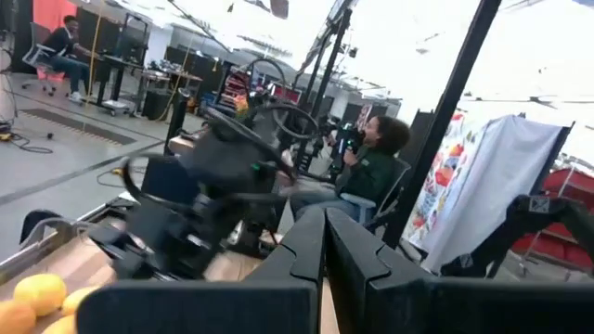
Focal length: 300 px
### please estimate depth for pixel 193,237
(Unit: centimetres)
29.8 cm

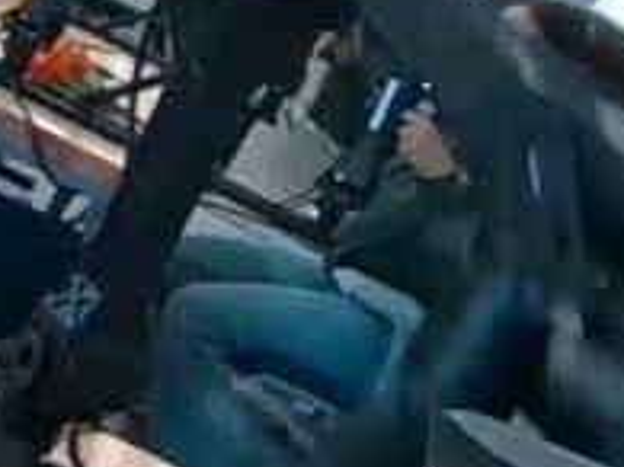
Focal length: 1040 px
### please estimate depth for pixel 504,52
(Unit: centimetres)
49.1 cm

